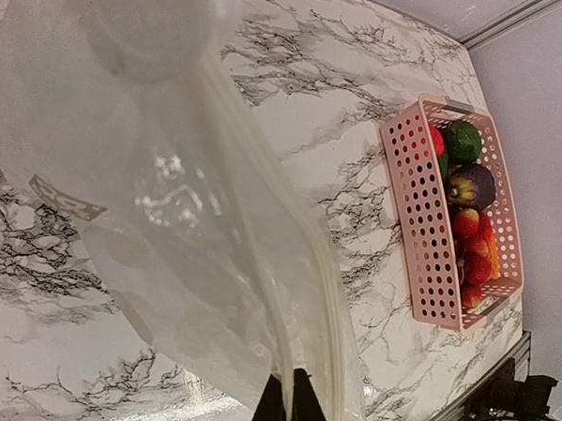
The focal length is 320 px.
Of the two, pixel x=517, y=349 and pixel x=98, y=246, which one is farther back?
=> Pixel x=517, y=349
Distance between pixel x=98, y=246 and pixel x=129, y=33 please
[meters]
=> Approximately 0.217 m
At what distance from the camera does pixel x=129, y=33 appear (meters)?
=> Approximately 0.270 m
